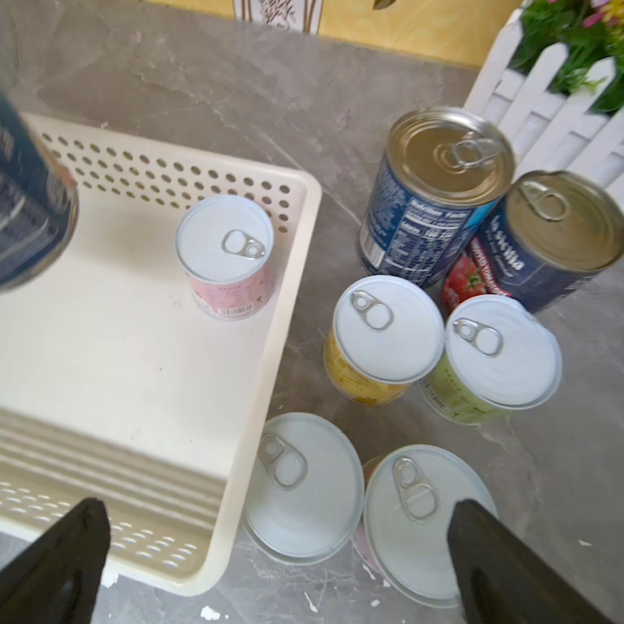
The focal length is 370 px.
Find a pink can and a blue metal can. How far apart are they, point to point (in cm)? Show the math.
Pink can: at (224, 232), depth ≈ 28.2 cm
Blue metal can: at (448, 162), depth ≈ 24.5 cm
Offset across the image ≈ 15.8 cm
Depth offset = 28.2 - 24.5 = 3.7 cm
Total distance = √(offset across the image² + depth offset²) = √(15.8² + 3.7²) = 16.2 cm
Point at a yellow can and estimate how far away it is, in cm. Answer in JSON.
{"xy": [383, 347], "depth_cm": 24.5}
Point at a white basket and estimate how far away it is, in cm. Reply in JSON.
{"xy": [54, 392], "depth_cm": 29.2}
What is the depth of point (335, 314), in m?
0.25
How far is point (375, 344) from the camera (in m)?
0.25
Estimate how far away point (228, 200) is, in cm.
29.1
